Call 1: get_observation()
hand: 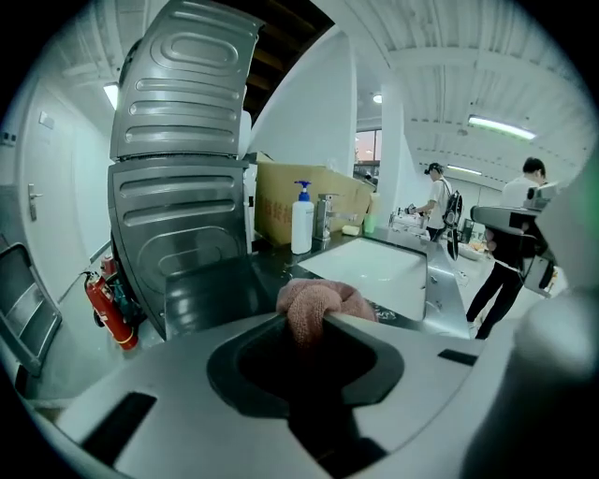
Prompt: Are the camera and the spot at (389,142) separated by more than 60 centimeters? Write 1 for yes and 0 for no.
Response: 1

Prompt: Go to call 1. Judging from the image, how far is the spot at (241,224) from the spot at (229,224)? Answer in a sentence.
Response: A string stretched from the spot at (241,224) to the spot at (229,224) would measure 5 centimeters.

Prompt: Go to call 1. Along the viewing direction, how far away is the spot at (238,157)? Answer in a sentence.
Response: The scene depth at the spot at (238,157) is 51 centimeters.

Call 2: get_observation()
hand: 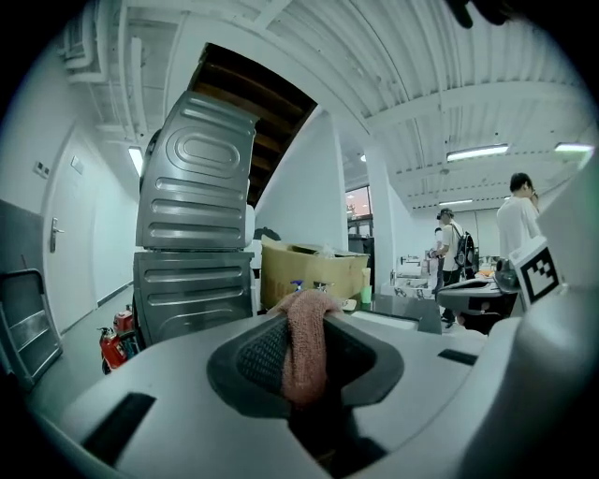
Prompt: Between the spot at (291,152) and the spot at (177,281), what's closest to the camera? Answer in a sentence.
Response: Comparing the spot at (291,152) with the spot at (177,281), the nearer to the camera is the spot at (177,281).

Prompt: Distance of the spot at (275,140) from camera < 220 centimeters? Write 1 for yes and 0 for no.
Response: 1

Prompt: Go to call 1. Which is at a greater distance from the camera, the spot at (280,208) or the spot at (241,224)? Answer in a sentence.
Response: Checking the spot at (280,208) against the spot at (241,224), the farther from the camera turns out to be the spot at (280,208).

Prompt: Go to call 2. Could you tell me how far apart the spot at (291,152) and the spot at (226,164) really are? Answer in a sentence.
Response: The spot at (226,164) lies at a distance from the spot at (291,152) of about 150 centimeters.

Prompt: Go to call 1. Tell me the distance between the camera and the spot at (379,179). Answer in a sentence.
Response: The distance from the camera to the spot at (379,179) comes out to 158 centimeters.

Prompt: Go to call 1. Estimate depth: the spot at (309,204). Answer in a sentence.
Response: The scene depth at the spot at (309,204) is 38 centimeters.

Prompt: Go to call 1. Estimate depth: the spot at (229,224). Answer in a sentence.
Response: The depth of the spot at (229,224) is 56 centimeters.

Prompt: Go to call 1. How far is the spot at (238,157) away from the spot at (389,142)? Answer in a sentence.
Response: From the spot at (238,157) to the spot at (389,142) it is 180 centimeters.

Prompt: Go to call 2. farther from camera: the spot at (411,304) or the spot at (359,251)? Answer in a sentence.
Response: When the spot at (411,304) and the spot at (359,251) are compared by camera distance, the farther is the spot at (359,251).

